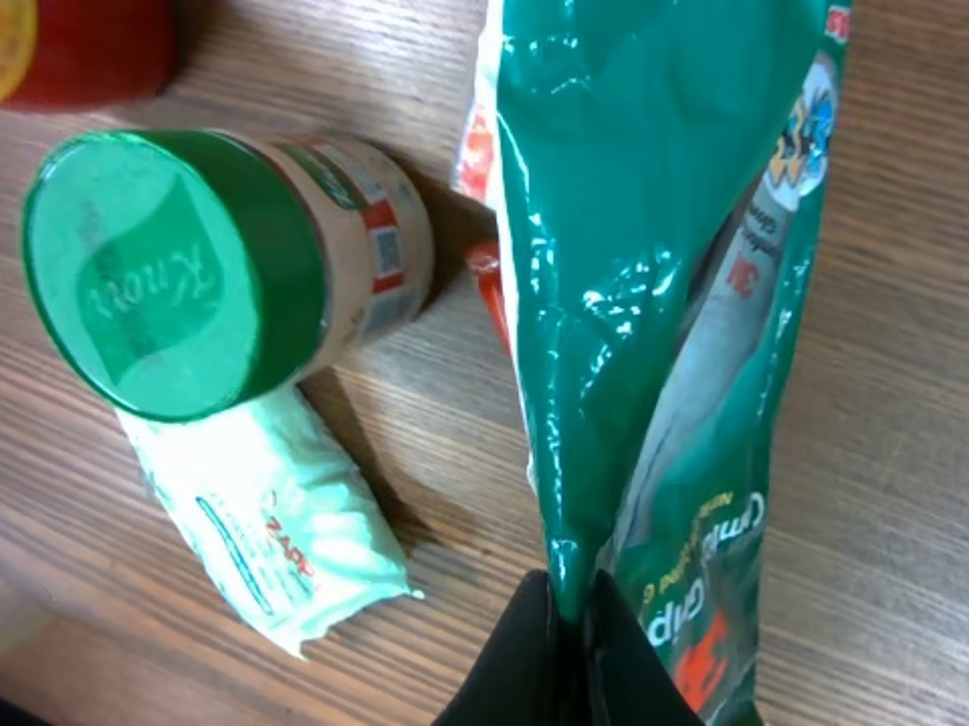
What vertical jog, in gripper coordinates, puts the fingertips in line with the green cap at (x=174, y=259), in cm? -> up by 3.3
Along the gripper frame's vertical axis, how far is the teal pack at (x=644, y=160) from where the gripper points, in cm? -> up by 6.0
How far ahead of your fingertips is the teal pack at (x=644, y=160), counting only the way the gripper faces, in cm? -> 1.3
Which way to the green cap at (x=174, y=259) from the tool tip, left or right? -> left
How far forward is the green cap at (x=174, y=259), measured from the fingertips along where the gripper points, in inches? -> 2.6
